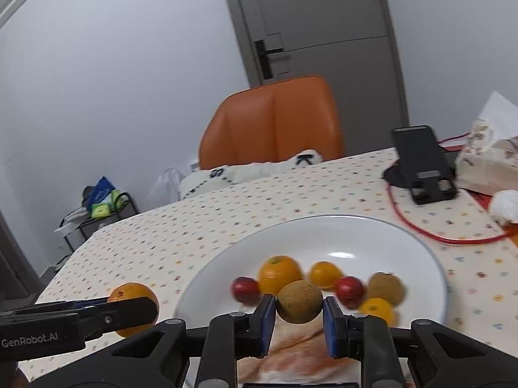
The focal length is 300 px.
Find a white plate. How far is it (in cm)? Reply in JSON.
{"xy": [362, 245], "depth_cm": 26.7}
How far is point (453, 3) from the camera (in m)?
0.76
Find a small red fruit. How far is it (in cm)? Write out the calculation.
Pixel: (245, 290)
Edge pixels: (230, 291), (259, 291)
Size in pixels = 259 − 230 = 29 px
Real size ≈ 2.6 cm
Distance from the camera = focal length × real size ÷ size in pixels = 300 × 2.6 ÷ 29 = 26.9 cm
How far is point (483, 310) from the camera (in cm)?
19.3
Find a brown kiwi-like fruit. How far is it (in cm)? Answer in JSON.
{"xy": [386, 286], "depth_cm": 21.1}
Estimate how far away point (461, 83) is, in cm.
97.1
